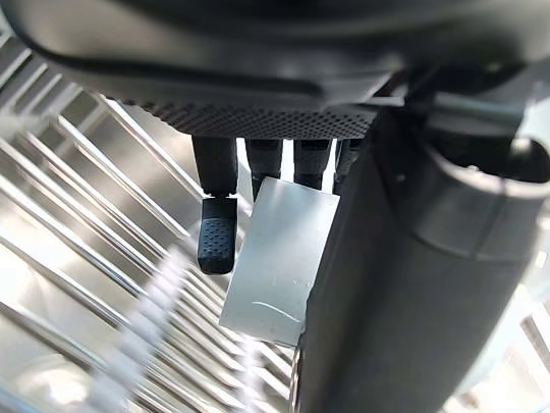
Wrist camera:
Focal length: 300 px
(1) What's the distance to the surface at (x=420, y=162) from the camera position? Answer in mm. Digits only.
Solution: 44
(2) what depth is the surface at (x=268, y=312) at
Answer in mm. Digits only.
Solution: 112
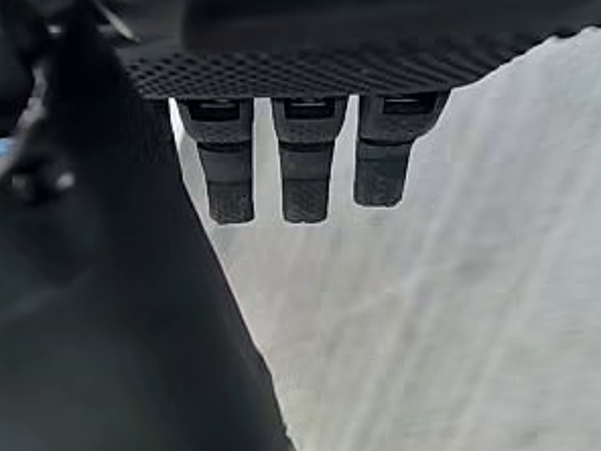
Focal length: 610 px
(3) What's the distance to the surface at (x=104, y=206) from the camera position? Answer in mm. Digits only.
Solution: 48
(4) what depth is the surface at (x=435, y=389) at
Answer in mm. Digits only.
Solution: 832
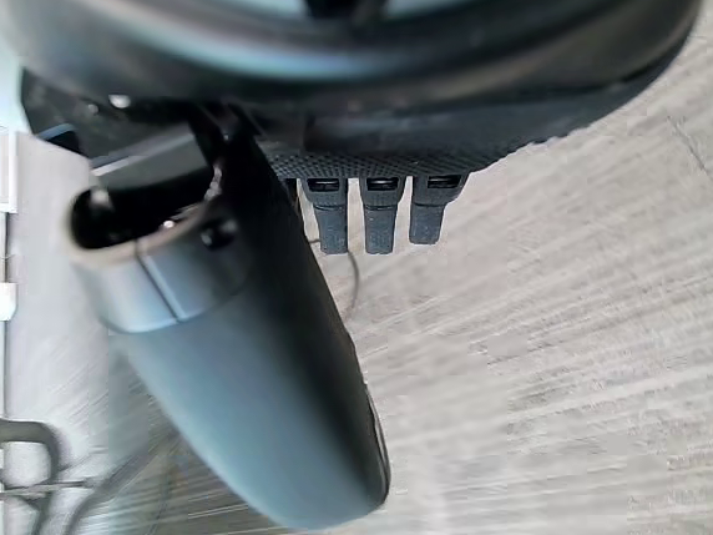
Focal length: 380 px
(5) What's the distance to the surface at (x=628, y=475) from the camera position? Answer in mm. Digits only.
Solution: 487
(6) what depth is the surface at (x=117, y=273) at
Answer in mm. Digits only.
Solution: 43
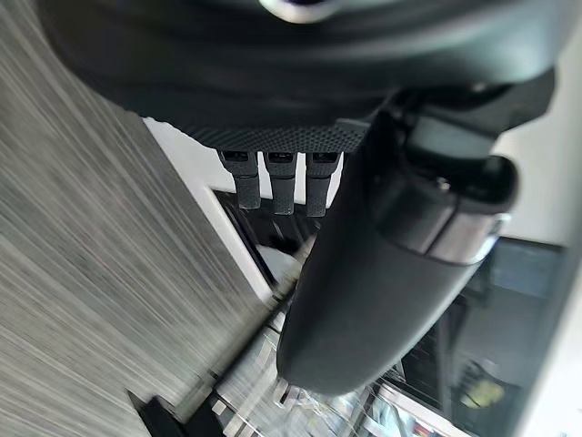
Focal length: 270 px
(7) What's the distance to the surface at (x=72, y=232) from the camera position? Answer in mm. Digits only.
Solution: 585
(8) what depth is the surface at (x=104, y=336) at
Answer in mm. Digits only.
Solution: 670
